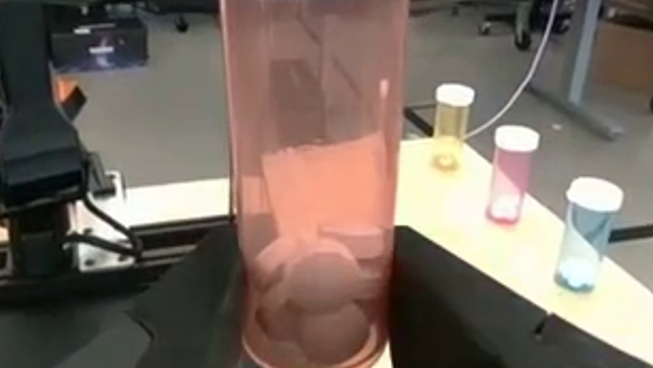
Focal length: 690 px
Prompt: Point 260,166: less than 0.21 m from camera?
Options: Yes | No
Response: Yes

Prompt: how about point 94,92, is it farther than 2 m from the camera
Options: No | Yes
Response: Yes

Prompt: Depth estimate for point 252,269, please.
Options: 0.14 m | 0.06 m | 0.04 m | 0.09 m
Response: 0.09 m

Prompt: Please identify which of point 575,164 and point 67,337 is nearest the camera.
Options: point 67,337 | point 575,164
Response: point 67,337

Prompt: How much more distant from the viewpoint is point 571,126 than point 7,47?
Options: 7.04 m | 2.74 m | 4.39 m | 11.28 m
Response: 2.74 m

